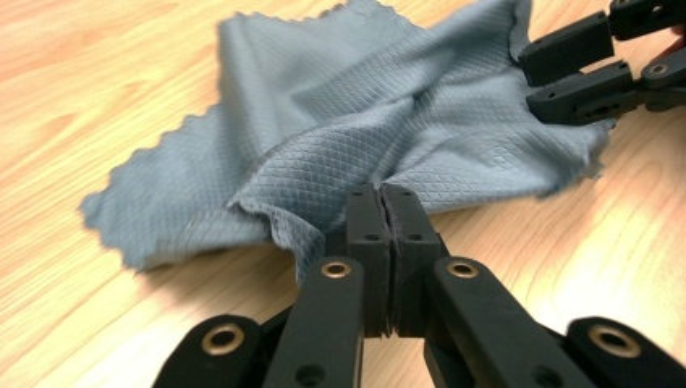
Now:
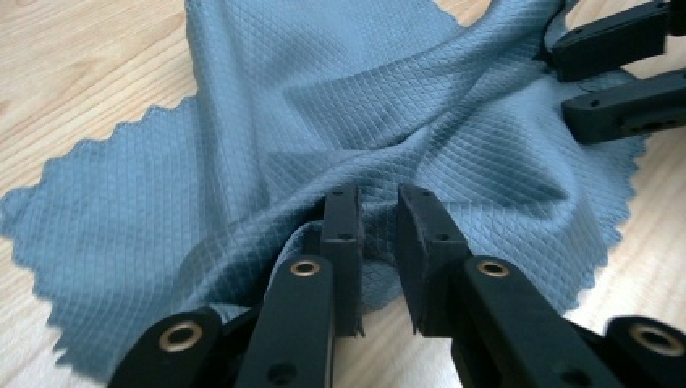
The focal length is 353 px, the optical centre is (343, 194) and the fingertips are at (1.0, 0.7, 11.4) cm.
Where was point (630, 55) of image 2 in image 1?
[583, 59]
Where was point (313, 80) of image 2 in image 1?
[314, 84]
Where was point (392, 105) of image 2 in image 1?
[379, 86]
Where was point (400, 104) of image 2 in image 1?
[386, 84]
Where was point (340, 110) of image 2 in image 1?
[338, 98]
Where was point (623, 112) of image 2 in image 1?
[577, 101]
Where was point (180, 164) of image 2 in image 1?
[217, 157]
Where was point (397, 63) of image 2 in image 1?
[379, 53]
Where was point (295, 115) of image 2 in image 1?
[302, 112]
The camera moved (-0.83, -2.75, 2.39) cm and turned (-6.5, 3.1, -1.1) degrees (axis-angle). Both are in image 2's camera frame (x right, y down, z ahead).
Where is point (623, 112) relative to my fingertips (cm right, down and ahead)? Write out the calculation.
Match in image 1: (577, 101)
Lens distortion: small
Without the rotation = (577, 101) rotated by (6.5, -3.1, 1.1) degrees = (560, 65)
Parallax in x = 560 - 623 = -63 px
Pixels from centre = 560 - 343 = 217 px
Depth = (focal length × move right - pixels from centre × move ahead) / parallax = (353 × (-0.83) - 217 × 2.39) / (-63) = (-292.99 - 518.63) / (-63) = -811.62 / (-63) = 12.9 cm
Right of the camera ≈ 10.4 cm
Down from the camera ≈ -3.0 cm
Offset = (right, down, depth) - fingertips = (10.4, -3.0, 12.9) - (1.0, 0.7, 11.4) = (9.4, -3.7, 1.5) cm
Between the fingers? no
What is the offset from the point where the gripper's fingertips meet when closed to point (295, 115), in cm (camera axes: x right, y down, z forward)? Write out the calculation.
Match in image 1: (302, 112)
Lens distortion: small
Without the rotation = (302, 112) rotated by (6.5, -3.1, 1.1) degrees = (283, 67)
Parallax in y = 67 - 115 = -48 px
Pixels from centre = 67 - 194 = -127 px
Depth = (focal length × move down - pixels from centre × move ahead) / parallax = (353 × (-2.75) - (-127) × 2.39) / (-48) = (-970.75 - (-303.53)) / (-48) = -667.22 / (-48) = 13.9 cm
Right of the camera = (x - centre x) × depth / focal length = (295 - 343) × 13.9 / 353 = -1.9 cm
Down from the camera = (y - centre y) × depth / focal length = (115 - 194) × 13.9 / 353 = -3.1 cm
Offset = (right, down, depth) - fingertips = (-1.9, -3.1, 13.9) - (1.0, 0.7, 11.4) = (-2.9, -3.8, 2.5) cm
Between the fingers? no
